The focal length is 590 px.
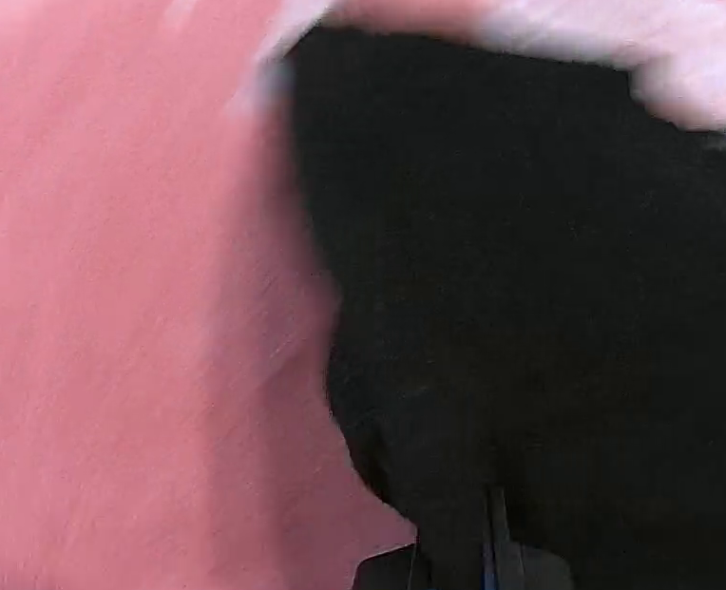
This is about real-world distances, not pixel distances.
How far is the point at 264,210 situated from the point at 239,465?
80mm

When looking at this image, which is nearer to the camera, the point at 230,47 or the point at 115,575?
the point at 115,575

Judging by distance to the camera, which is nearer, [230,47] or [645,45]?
[230,47]

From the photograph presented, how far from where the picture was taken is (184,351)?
169 mm

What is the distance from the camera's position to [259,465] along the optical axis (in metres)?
0.164

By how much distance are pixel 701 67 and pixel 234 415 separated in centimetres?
30.3

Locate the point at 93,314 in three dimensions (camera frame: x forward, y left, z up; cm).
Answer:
(16.8, 8.3, -0.4)

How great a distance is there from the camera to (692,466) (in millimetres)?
148

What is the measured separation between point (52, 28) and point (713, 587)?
317 millimetres

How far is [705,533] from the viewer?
0.464 ft

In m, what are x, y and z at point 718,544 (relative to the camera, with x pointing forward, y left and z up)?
(0.140, -0.104, -0.073)

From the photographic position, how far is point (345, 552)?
16.0cm

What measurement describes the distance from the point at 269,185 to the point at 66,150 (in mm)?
75

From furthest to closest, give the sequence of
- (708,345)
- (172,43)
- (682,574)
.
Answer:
1. (172,43)
2. (708,345)
3. (682,574)

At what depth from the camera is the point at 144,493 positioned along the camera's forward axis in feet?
0.508

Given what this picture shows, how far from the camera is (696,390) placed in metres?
0.157

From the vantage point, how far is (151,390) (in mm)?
164

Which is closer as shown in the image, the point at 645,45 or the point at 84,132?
the point at 84,132

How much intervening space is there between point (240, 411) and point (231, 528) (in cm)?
3.4

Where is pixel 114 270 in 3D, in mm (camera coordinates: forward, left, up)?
(174, 78, 9)

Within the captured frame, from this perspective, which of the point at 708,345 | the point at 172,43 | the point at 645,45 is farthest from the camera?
the point at 645,45

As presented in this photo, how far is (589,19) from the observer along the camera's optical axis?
0.871 ft

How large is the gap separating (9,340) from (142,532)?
0.071 m
